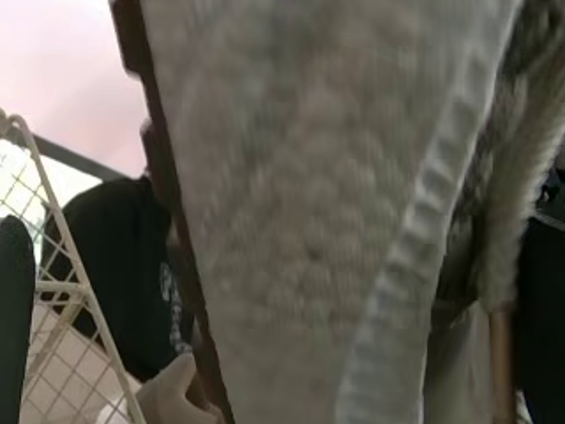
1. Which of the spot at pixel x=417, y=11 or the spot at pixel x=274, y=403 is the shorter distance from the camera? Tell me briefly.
The nearer one is the spot at pixel x=417, y=11.
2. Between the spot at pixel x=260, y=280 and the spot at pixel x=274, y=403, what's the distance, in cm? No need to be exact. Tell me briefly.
About 2 cm.
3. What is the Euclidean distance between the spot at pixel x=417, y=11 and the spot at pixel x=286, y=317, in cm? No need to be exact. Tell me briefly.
Roughly 4 cm in a straight line.
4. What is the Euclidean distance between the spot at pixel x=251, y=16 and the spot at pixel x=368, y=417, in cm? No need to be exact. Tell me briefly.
I get 6 cm.
